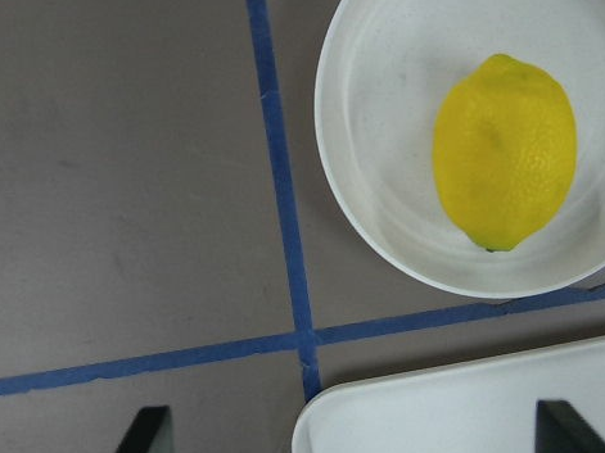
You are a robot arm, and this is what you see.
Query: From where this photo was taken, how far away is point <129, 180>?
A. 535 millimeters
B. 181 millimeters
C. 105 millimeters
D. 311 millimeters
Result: D. 311 millimeters
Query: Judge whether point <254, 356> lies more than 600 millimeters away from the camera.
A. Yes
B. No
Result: B. No
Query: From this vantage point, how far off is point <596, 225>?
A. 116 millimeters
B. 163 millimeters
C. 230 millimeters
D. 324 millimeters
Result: D. 324 millimeters
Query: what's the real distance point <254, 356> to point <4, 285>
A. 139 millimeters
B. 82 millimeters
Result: A. 139 millimeters
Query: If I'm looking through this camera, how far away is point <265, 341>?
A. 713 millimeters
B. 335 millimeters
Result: B. 335 millimeters
